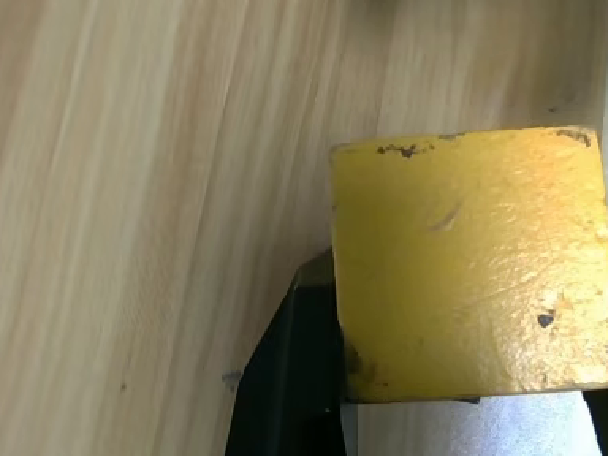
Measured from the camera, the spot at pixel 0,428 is 22.3 centimeters away.
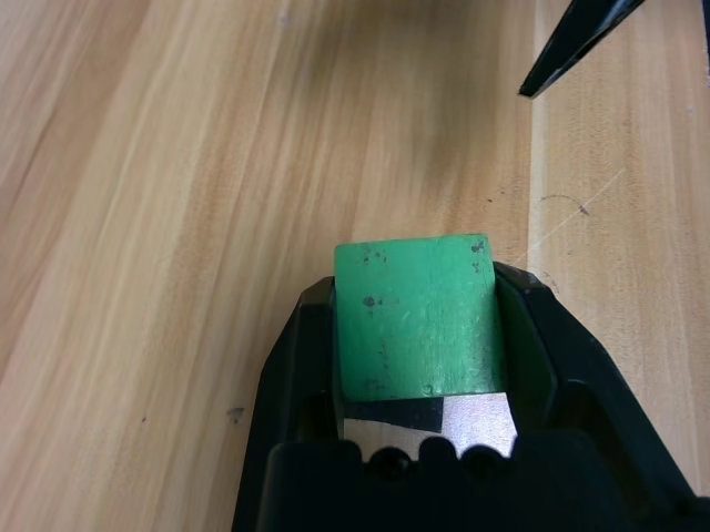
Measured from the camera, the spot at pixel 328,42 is 23.3 centimeters away.
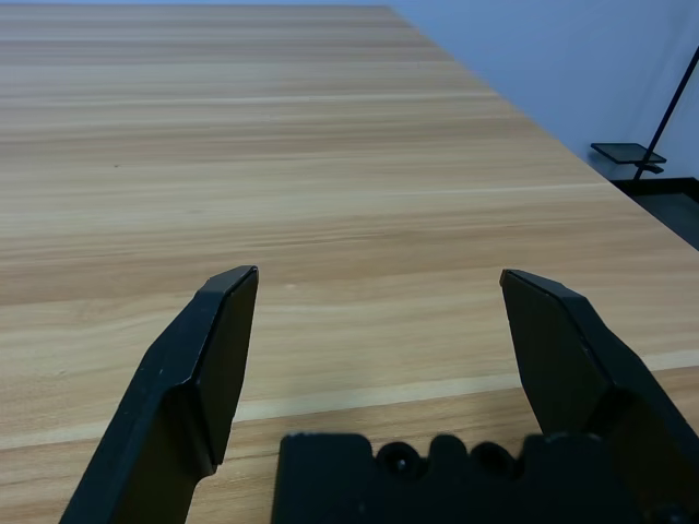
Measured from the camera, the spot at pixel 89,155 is 35.1 centimeters away.
